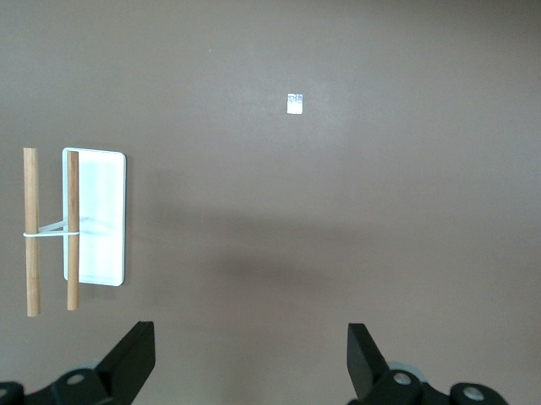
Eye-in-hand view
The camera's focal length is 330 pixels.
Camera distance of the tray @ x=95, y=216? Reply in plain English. The camera sees the tray @ x=95, y=216 at a depth of 0.574 meters.
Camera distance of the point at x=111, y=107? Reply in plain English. The camera sees the point at x=111, y=107 at a depth of 0.551 meters.
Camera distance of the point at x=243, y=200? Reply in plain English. The camera sees the point at x=243, y=200 at a depth of 0.570 meters.
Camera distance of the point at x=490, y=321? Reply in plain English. The camera sees the point at x=490, y=321 at a depth of 0.594 meters.
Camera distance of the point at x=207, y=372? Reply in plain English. The camera sees the point at x=207, y=372 at a depth of 0.626 meters.
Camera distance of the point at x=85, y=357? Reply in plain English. The camera sees the point at x=85, y=357 at a depth of 0.628 meters.
